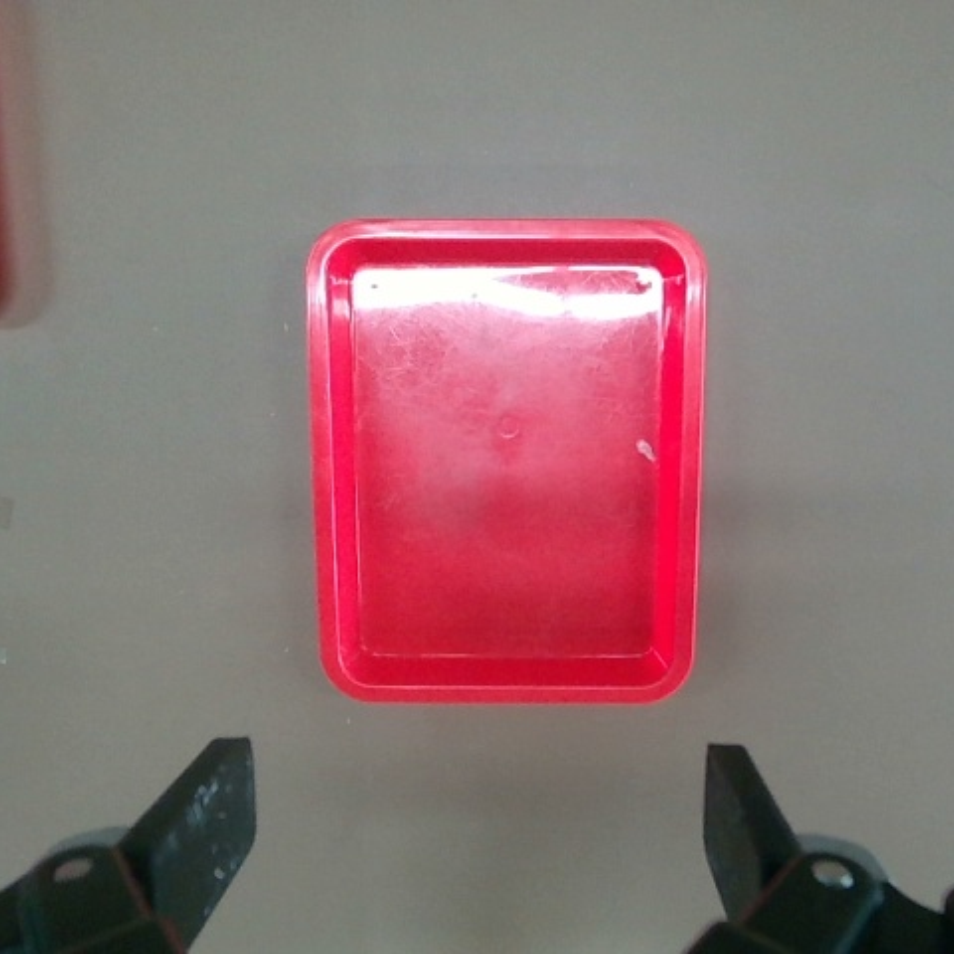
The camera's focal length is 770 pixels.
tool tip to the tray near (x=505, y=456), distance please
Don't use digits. sixteen inches
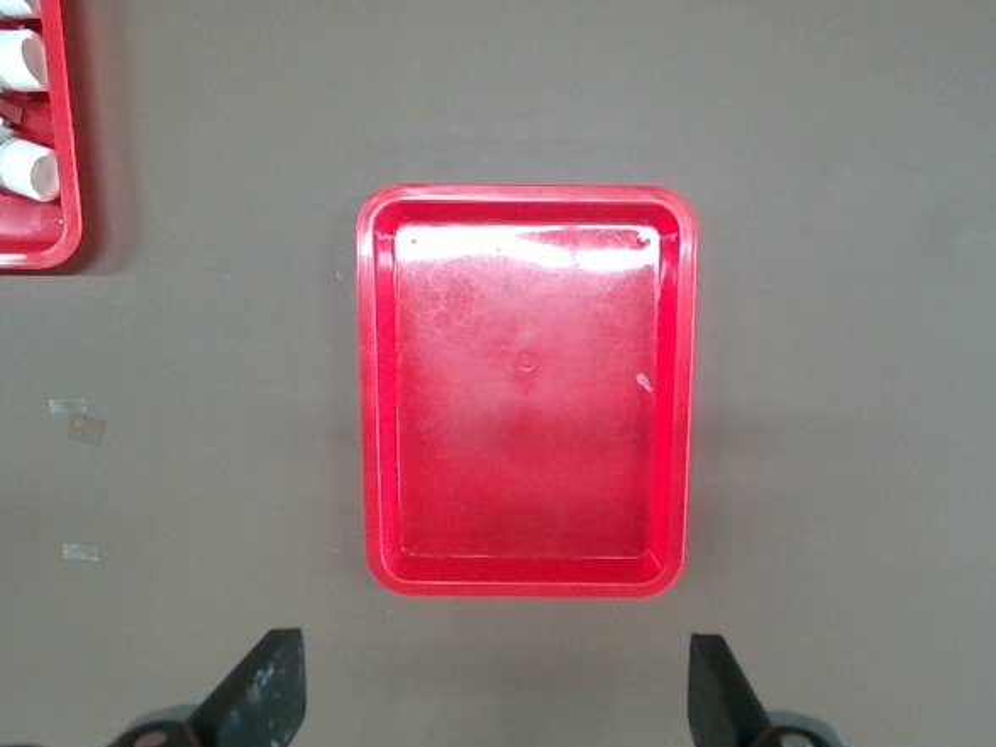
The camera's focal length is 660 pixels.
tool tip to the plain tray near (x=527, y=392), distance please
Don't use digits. sixteen inches
